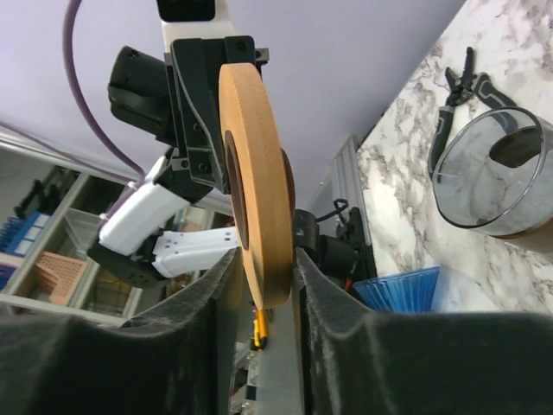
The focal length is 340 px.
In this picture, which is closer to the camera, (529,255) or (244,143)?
(244,143)

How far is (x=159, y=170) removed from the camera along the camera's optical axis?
1.311ft

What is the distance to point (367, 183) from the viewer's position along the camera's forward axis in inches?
23.35

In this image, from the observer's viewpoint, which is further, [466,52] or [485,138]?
[466,52]

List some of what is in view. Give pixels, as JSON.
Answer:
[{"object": "ring", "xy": [256, 199]}]

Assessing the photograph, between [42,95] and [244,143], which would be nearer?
[244,143]

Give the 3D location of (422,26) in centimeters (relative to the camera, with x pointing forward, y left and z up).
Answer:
(54.8, -23.5, 30.0)

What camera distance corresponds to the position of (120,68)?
298 mm

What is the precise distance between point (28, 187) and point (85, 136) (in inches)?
78.19

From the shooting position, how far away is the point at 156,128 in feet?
1.076

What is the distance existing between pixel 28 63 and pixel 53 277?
1.657m

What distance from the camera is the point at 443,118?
1.399 ft

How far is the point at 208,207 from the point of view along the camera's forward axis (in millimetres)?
849

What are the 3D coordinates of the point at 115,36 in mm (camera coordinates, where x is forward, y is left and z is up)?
(576, 282, 298)

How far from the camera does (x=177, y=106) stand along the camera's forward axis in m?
0.264

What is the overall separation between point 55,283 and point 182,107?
2.081m

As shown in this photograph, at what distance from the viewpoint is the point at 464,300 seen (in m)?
0.332

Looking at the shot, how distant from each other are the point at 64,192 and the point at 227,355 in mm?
2674
